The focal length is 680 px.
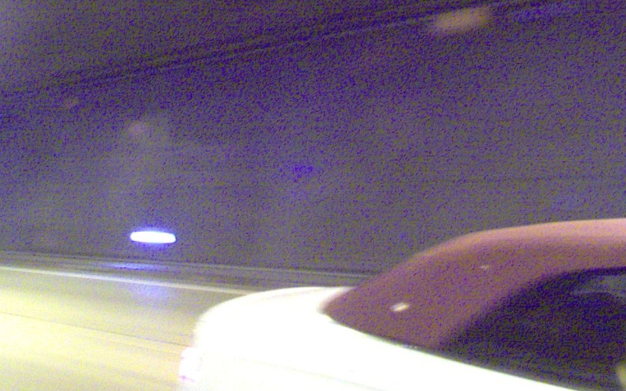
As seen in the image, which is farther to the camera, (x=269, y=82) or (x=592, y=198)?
(x=269, y=82)

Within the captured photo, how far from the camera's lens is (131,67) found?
47.3 feet

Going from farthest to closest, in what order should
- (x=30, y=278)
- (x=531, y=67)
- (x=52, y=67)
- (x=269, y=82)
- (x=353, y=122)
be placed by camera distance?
(x=52, y=67), (x=30, y=278), (x=269, y=82), (x=353, y=122), (x=531, y=67)

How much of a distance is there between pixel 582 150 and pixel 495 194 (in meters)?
1.28

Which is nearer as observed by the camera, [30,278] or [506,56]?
[506,56]

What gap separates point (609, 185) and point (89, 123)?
36.3 ft

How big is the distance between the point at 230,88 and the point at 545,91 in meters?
5.83

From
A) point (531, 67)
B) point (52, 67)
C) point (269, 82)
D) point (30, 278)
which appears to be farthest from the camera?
point (52, 67)

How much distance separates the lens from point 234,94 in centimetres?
1329

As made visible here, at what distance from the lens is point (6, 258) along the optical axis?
17.2 meters

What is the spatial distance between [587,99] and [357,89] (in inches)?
140

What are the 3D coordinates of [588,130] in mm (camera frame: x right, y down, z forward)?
(3665, -854, 9868)

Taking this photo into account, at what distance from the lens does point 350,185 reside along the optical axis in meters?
11.9

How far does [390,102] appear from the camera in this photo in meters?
11.5

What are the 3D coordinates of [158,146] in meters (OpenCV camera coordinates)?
(-3.35, -1.03, 14.40)

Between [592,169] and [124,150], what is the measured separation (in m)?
9.50

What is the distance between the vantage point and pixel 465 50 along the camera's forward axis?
10829mm

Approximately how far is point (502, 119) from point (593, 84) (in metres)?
1.25

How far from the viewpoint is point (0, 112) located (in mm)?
17774

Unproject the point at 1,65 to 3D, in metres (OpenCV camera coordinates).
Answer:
(-7.25, -2.96, 15.03)

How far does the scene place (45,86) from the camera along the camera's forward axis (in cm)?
1605

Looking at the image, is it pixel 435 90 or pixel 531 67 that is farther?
pixel 435 90

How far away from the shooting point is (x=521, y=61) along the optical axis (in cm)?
1038
